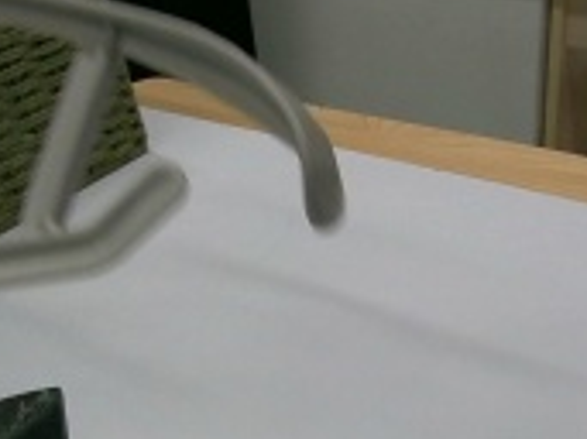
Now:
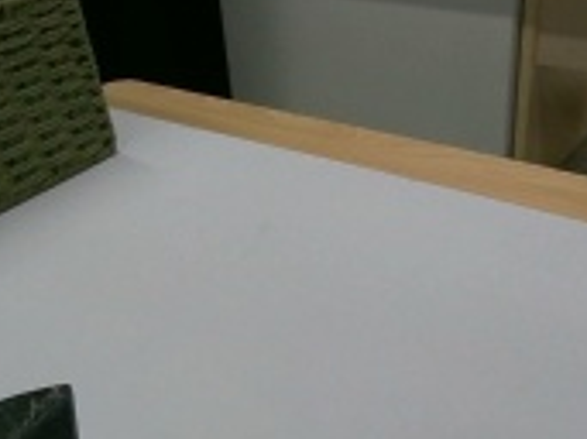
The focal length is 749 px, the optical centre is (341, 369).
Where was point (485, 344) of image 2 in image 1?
[509, 333]
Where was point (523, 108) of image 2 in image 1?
[553, 91]
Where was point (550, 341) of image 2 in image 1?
[574, 329]
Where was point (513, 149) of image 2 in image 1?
[543, 134]
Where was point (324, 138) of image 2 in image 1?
[350, 131]
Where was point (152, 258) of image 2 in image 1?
[184, 255]
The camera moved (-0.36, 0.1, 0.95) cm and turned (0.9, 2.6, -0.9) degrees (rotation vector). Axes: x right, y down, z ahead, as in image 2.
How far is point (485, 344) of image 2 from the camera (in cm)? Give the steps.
Same point in image 1: (509, 333)
Lens distortion: small
Without the rotation = (509, 333) rotated by (-0.9, -2.6, 0.9) degrees = (474, 347)
Disparity in x = 474 - 485 = -11 px
Pixels from centre = 474 - 341 = 133 px
Depth = (focal length · move right - pixels from centre · move ahead) / disparity = (749 · (-0.36) - 133 · 0.95) / (-11) = (-269.64 - 126.35) / (-11) = -395.99 / (-11) = 36.0 cm
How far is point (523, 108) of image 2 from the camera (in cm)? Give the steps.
Same point in image 1: (553, 91)
Lens distortion: small
Without the rotation = (553, 91) rotated by (-0.9, -2.6, 0.9) degrees = (520, 111)
Disparity in x = 520 - 523 = -3 px, too small to triangulate
Estimated depth ≈ 150.4 cm
